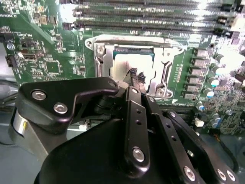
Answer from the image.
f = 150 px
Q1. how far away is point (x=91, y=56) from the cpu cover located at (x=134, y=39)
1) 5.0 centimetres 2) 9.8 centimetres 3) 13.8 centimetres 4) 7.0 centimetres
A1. 1

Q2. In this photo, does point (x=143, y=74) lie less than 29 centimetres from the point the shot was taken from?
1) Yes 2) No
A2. 1

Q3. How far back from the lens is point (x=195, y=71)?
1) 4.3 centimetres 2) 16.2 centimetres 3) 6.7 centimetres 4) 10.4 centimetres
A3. 2

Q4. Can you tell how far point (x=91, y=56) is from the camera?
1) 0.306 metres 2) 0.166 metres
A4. 2

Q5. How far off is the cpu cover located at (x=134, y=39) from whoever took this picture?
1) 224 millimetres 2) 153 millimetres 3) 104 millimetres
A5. 2

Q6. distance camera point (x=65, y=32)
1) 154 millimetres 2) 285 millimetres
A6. 1

